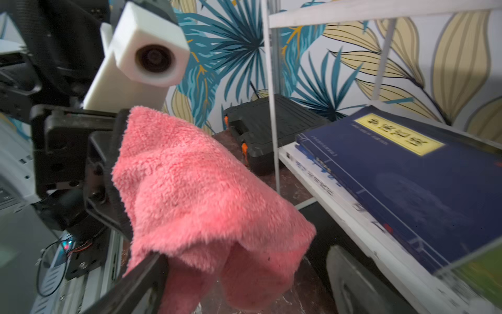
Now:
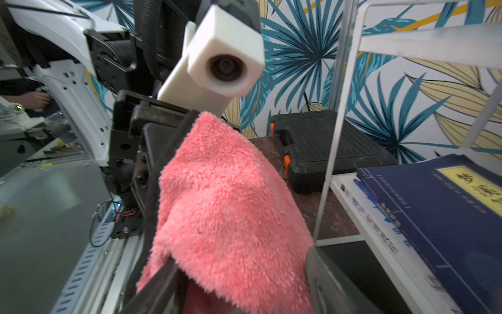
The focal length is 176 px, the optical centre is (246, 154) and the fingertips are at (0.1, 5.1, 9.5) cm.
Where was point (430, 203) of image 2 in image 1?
[350, 147]
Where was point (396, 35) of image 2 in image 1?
[292, 10]
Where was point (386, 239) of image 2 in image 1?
[324, 186]
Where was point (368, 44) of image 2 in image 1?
[274, 21]
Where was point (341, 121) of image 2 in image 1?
[273, 98]
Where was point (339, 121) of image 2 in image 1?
[270, 96]
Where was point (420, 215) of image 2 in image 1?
[344, 159]
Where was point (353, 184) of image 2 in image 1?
[295, 149]
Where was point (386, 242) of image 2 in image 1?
[325, 188]
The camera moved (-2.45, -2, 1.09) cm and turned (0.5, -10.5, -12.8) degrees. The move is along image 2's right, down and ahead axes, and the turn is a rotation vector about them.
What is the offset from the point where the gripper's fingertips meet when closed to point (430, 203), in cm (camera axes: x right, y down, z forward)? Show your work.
Match in image 1: (350, 147)
Lens distortion: small
Corrected for the turn = (350, 147) rotated by (-0.5, 10.5, 12.8) degrees = (398, 178)
Parallax in x = 398 − 430 = -32 px
Pixels from centre = 398 − 246 = 152 px
Depth = (focal length × move right − pixels from centre × move ahead) / parallax = (176 × (-2.45) − 152 × 1.09) / (-32) = (-431.2 − 165.68) / (-32) = -596.88 / (-32) = 18.7 cm
Right of the camera ≈ 19.6 cm
Down from the camera ≈ 4.9 cm
From the fingertips = (right, down, depth) − fingertips = (19.6, 4.9, 18.7) − (0.1, 5.1, 9.5) = (19.5, -0.2, 9.2) cm
Is that point where the fingertips would close? no
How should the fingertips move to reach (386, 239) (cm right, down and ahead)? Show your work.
Match in image 1: (324, 186)
Lens distortion: small
Corrected for the turn = (324, 186) rotated by (-0.5, 10.5, 12.8) degrees = (356, 213)
Parallax in x = 356 − 386 = -30 px
Pixels from centre = 356 − 246 = 110 px
Depth = (focal length × move right − pixels from centre × move ahead) / parallax = (176 × (-2.45) − 110 × 1.09) / (-30) = (-431.2 − 119.9) / (-30) = -551.1 / (-30) = 18.4 cm
Right of the camera ≈ 14.6 cm
Down from the camera ≈ 8.3 cm
From the fingertips = (right, down, depth) − fingertips = (14.6, 8.3, 18.4) − (0.1, 5.1, 9.5) = (14.5, 3.2, 8.9) cm
Is that point where the fingertips would close? no
